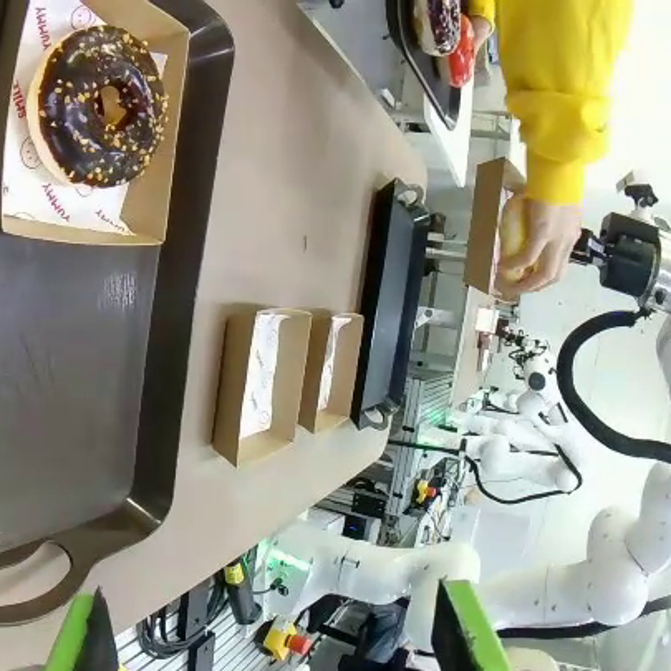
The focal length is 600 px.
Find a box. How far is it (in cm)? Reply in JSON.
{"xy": [242, 448], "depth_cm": 58.9}
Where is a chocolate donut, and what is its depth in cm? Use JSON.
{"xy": [91, 141], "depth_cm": 27.9}
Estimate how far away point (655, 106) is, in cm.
365.5
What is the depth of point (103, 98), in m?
0.286
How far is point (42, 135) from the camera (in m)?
0.262
